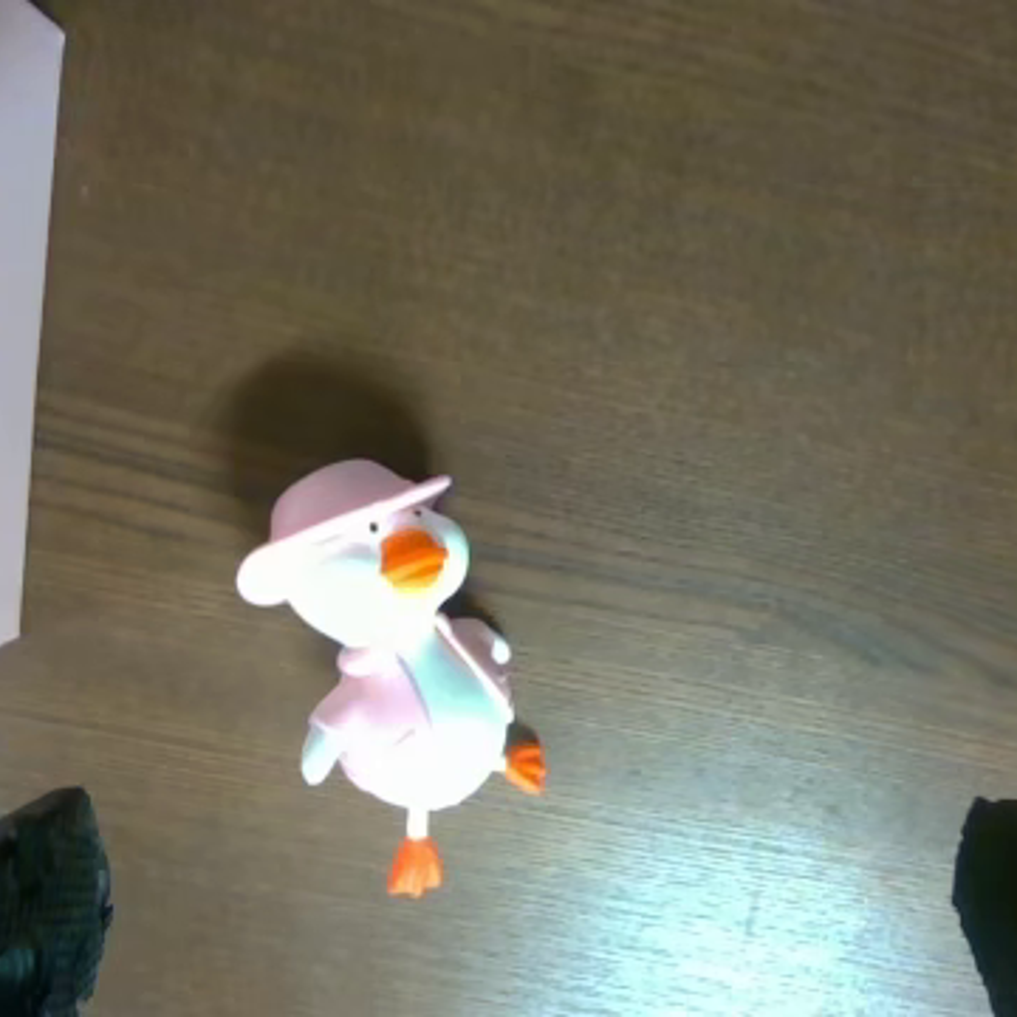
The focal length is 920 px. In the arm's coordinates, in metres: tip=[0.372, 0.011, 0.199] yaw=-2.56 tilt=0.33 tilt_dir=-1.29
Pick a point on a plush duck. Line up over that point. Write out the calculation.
Plush duck: at (360, 560)
Where the gripper would land: (482, 542)
Offset right in the picture ≈ -0.034 m
Offset up in the picture ≈ 0.003 m
Picture right, in the arm's axes = (cos(yaw), sin(yaw)) = (cos(-2.56), sin(-2.56)) = (-0.836, -0.549)
Picture up, in the arm's axes = (-sin(yaw), cos(yaw)) = (0.549, -0.836)
Move = offset right × picture right + offset up × picture up = -0.034 × (-0.836, -0.549) + 0.003 × (0.549, -0.836) = (0.030, 0.016) m
New position = tip + move = (0.372, 0.011) + (0.030, 0.016) = (0.402, 0.027) m
Length of the move = √(0.030² + 0.016²) = 0.034 m
Lined up to begin with (within 0.02 m)? 0.034 ≥ 0.02, so no
